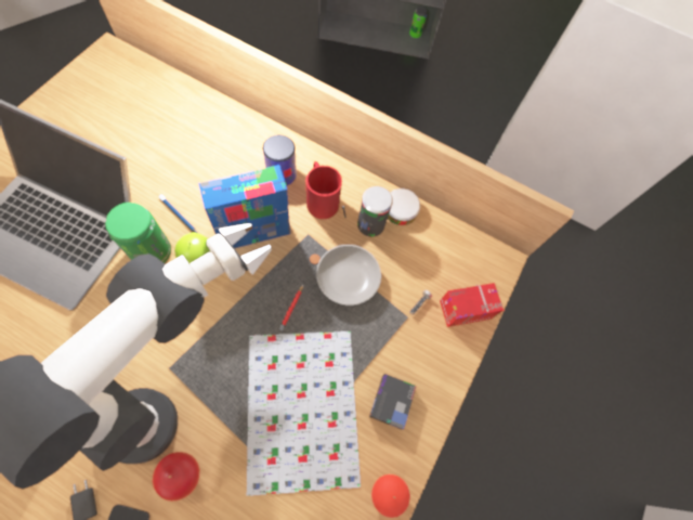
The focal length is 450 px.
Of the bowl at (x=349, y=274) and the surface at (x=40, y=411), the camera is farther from the bowl at (x=349, y=274).
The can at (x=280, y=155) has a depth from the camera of 993 mm.
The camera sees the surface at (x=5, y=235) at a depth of 973 mm.
